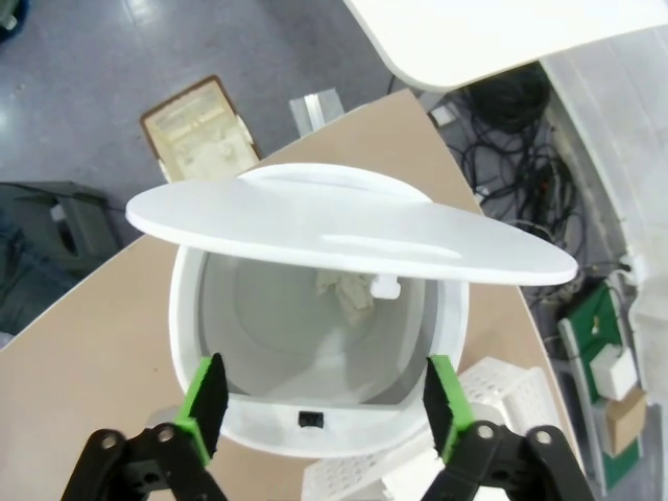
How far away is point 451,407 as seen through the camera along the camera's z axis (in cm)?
10.2

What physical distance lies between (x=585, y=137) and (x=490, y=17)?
3.972ft

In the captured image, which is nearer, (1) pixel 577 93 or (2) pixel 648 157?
(2) pixel 648 157

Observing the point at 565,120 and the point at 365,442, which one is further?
the point at 565,120

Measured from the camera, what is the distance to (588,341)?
1121 millimetres

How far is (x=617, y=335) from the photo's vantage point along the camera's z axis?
114.0cm

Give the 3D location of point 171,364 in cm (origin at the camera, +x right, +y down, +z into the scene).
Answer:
(-13.3, 8.4, 28.3)

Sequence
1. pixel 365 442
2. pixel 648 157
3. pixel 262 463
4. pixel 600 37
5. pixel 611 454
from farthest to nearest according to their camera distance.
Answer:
pixel 611 454
pixel 648 157
pixel 600 37
pixel 262 463
pixel 365 442

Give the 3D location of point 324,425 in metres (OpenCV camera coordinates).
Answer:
(-0.005, 0.077, 0.166)

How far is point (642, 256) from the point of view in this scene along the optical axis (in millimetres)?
1161

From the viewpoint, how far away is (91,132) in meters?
1.062

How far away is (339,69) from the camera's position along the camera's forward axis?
1.160 meters

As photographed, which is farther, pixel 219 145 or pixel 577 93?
pixel 577 93

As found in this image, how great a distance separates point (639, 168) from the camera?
100.4 cm

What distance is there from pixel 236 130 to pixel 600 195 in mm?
1364

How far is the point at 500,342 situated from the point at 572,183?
1.284 metres

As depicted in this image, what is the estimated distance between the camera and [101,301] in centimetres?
27.2

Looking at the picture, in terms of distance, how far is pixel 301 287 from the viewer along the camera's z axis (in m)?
0.288

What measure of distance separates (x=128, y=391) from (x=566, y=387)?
1544mm

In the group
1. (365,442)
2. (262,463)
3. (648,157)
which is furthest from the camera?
(648,157)

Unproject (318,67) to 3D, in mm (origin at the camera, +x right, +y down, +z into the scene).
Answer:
(-54, -645, 1151)

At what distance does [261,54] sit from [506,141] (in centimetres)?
90.6

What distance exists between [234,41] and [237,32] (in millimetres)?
36
